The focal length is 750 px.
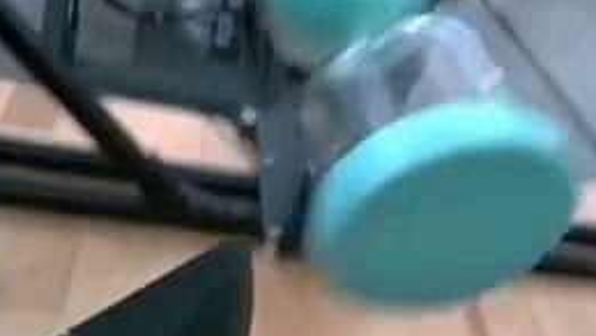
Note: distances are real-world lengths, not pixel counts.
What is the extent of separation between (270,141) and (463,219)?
2.109 feet

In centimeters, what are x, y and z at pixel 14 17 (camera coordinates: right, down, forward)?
(-19.9, -10.8, 55.5)

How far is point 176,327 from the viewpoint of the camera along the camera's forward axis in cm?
8.0

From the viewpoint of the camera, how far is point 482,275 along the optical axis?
0.12 m

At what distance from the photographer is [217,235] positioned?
26.59 inches

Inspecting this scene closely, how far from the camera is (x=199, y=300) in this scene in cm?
8.7

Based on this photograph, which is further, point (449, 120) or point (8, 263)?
point (8, 263)

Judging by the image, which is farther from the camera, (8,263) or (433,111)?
(8,263)

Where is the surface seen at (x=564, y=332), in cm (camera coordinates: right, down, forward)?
(24.8, 15.3, 67.5)

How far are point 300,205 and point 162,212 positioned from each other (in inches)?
4.81

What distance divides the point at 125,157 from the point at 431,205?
0.55m

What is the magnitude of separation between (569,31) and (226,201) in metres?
3.65

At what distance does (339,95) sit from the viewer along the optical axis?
124 millimetres

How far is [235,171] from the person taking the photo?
0.73m

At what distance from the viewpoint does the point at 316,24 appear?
142 mm

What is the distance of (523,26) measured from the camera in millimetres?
3788

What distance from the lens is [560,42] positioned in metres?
3.74

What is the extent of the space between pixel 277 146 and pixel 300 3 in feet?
1.96

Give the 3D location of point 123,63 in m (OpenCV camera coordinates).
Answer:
(-0.479, -0.294, 2.146)

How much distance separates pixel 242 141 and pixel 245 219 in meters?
0.14
